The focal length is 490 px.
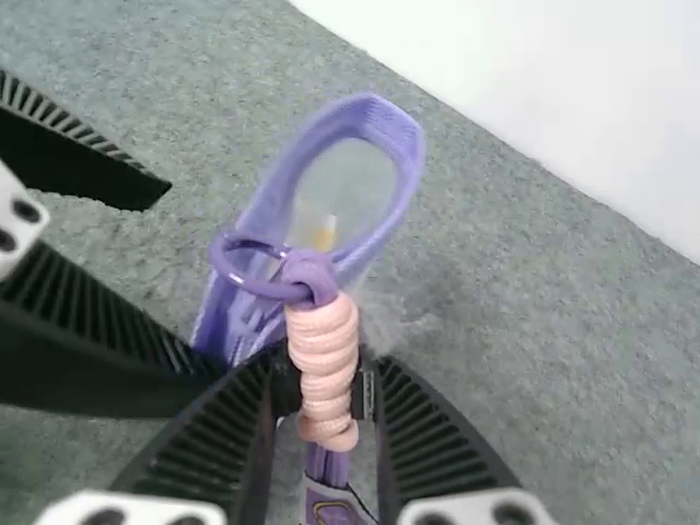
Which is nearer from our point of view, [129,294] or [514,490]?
[514,490]

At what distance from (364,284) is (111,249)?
18.7cm

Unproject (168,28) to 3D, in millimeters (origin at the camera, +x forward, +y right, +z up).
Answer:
(475, -184, 225)

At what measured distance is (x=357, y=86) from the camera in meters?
0.503

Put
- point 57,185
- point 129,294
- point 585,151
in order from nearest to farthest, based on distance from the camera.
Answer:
point 57,185, point 129,294, point 585,151

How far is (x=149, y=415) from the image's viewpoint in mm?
106

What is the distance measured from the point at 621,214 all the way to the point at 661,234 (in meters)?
0.044

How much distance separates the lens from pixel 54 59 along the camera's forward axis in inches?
16.58

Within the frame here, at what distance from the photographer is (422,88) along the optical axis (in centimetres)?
53.2

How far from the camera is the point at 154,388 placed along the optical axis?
0.103m

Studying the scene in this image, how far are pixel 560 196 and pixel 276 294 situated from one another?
18.02 inches

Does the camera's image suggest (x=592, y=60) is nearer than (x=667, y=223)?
Yes

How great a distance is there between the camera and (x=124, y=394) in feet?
0.328

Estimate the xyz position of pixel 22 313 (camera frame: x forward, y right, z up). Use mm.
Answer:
(87, -59, -9)

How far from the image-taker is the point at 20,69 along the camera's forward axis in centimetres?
40.6

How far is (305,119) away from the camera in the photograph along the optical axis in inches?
18.21

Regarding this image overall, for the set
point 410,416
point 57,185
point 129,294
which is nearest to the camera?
point 410,416

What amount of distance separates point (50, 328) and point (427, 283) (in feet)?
1.105

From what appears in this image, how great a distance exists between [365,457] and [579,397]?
0.602 feet

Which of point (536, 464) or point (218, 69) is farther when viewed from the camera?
point (218, 69)

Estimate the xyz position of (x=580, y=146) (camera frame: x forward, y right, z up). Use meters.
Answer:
(0.488, 0.216, 0.115)

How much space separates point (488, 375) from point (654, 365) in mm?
162

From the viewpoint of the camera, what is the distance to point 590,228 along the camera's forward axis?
1.610ft
